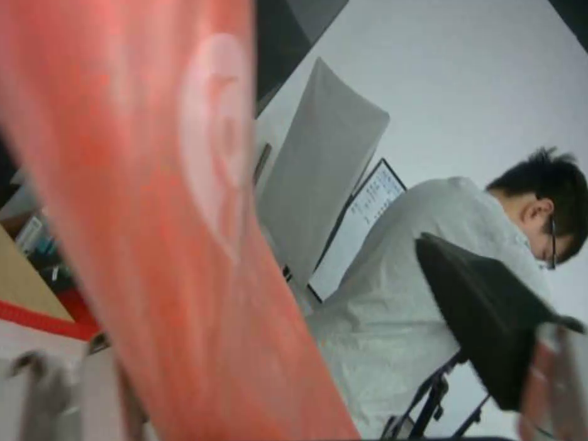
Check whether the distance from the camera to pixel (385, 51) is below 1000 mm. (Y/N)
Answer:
N
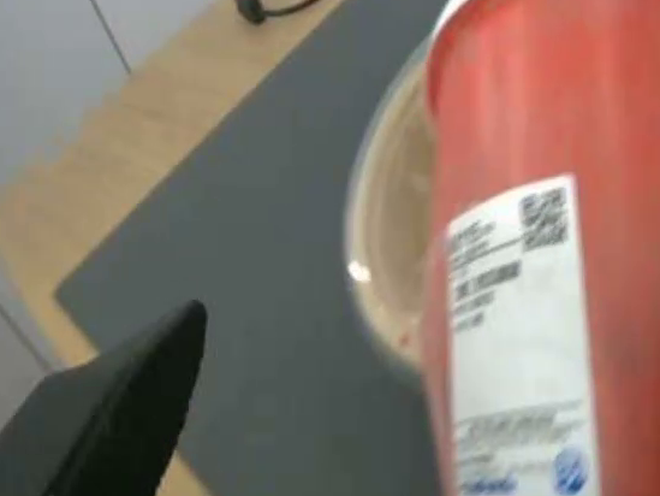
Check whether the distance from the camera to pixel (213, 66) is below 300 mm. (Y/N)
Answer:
N
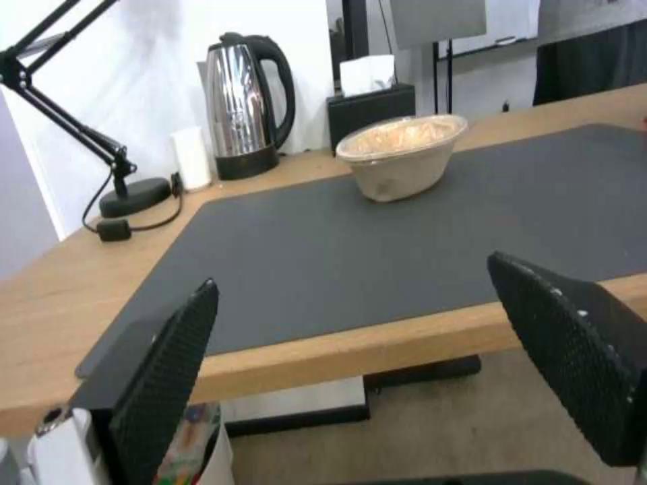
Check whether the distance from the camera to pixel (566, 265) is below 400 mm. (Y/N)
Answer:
Y
